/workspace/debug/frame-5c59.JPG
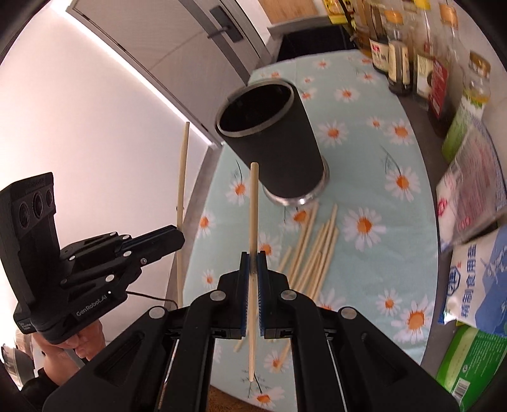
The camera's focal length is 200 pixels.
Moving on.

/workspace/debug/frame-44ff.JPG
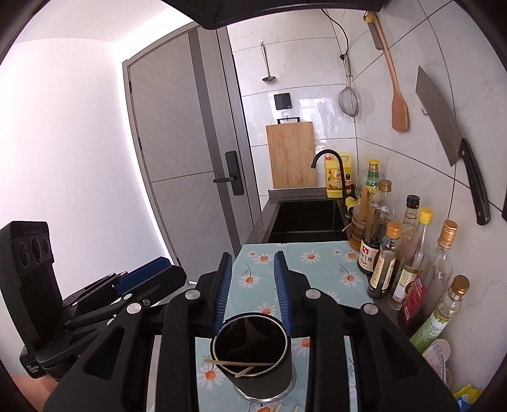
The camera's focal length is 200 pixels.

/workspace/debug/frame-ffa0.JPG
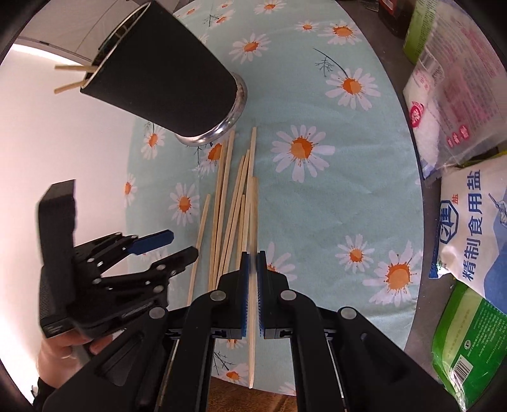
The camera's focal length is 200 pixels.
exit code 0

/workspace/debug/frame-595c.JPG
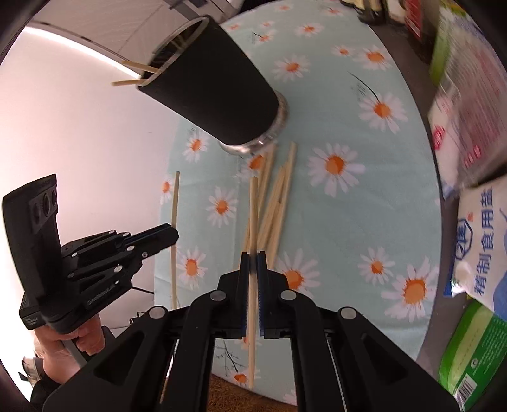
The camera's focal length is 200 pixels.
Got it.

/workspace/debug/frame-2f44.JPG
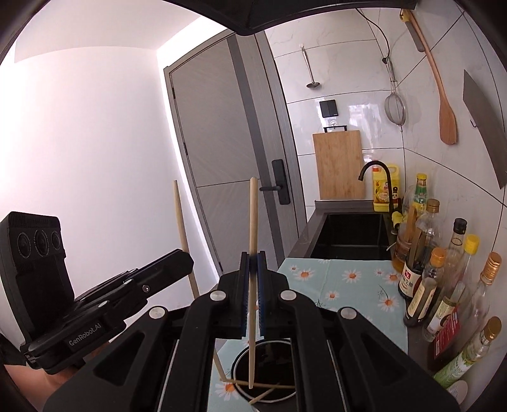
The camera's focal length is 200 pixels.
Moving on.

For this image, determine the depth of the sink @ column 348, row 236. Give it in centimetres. 94.9
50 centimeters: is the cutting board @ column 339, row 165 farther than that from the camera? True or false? true
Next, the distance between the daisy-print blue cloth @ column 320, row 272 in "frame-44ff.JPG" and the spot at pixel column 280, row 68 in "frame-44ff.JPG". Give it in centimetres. 98.4
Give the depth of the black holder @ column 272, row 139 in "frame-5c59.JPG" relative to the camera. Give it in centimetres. 18.9
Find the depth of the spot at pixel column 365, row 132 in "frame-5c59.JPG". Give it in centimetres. 29.0
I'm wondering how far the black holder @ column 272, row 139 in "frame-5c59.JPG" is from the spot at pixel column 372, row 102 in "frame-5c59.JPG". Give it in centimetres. 30.1
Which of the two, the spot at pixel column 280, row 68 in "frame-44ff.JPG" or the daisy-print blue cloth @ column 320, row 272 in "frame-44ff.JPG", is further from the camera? spot at pixel column 280, row 68 in "frame-44ff.JPG"
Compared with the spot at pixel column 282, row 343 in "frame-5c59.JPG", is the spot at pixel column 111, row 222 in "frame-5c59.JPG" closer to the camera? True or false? false
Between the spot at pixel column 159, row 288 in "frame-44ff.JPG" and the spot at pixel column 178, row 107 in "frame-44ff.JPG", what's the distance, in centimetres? 128.1
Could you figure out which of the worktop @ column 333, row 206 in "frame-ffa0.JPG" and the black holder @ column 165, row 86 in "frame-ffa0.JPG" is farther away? worktop
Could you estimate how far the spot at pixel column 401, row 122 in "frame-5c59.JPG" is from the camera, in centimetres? 25.6
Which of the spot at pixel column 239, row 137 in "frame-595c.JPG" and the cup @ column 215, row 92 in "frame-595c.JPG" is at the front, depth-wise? cup @ column 215, row 92 in "frame-595c.JPG"
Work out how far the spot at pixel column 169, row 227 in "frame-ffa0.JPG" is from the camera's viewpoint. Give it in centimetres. 24.8
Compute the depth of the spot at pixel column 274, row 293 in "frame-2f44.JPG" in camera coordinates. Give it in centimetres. 8.4
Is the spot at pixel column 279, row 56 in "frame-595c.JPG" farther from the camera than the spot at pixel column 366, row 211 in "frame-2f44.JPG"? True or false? false
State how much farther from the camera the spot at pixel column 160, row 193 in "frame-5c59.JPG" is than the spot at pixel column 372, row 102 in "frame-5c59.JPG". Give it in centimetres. 114.7
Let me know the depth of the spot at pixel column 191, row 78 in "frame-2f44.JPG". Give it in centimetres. 115.3
